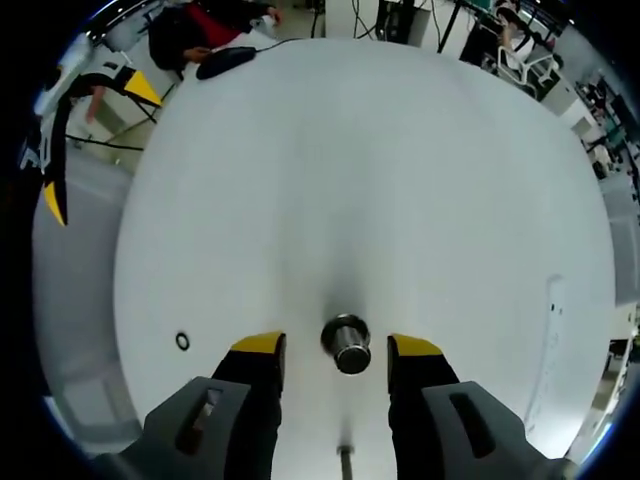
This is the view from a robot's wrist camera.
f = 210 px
Okay, the large bolt at pixel x=347, y=343 versus the spot at x=175, y=146: which one's closer to the camera?
=> the large bolt at pixel x=347, y=343
distance from camera to the spot at x=203, y=264?
=> ~17.1 cm
Give me the range from the camera to the spot at x=224, y=100.
=> ~21.7 cm
I want to know how far the spot at x=494, y=272 is from the camera.
=> ~16.4 cm
Please tell me the depth of the spot at x=296, y=297 as seen from the camera.
=> ~16.4 cm
